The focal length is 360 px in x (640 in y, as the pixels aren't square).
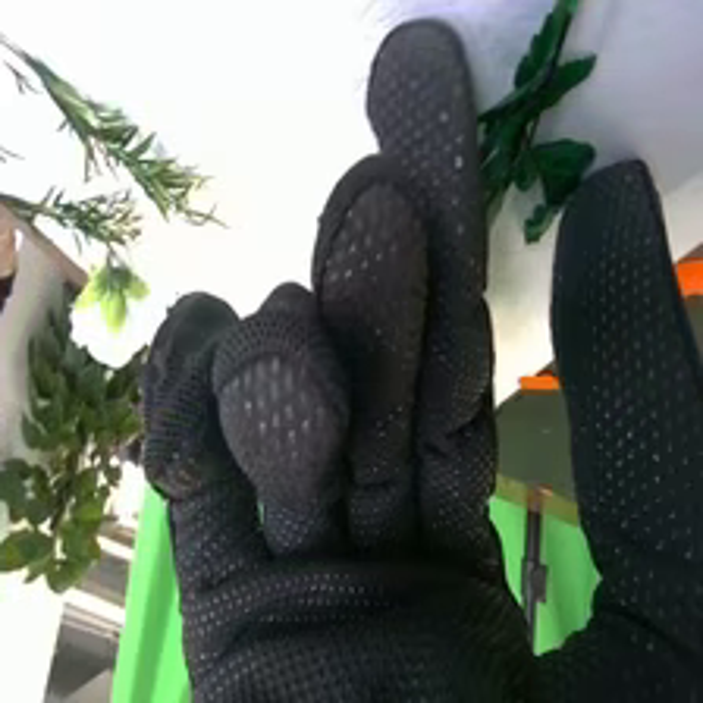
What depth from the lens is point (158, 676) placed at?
1.261 meters

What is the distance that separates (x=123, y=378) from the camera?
8.862 ft

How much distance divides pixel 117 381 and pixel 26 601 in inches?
47.28

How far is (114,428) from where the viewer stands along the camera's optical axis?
2.659 metres

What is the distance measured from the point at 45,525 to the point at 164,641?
6.367 feet

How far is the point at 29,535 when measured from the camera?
242.5 cm

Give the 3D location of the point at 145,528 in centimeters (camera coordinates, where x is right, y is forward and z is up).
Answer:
(-78.3, 131.9, -38.0)

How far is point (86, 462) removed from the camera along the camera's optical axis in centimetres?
268.0

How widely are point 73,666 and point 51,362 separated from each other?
2.318 meters

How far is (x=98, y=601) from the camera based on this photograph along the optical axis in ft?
12.374

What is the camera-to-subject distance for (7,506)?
2342 mm

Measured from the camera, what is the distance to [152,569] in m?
1.304

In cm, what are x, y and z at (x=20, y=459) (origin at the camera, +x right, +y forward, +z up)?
(-230.6, 242.6, -43.0)

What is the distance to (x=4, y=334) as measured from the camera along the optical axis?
90.47 inches

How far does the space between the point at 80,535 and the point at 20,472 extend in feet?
1.416

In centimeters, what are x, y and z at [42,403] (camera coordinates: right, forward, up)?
(-219.8, 247.0, -21.5)
